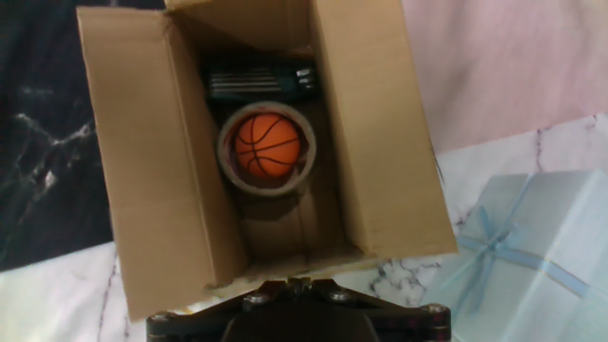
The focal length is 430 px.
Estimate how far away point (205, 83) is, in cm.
38.8
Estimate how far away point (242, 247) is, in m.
0.400
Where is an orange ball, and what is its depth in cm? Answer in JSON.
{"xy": [267, 141], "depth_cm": 38.1}
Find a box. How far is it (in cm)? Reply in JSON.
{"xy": [186, 255], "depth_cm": 28.1}
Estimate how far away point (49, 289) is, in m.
0.424
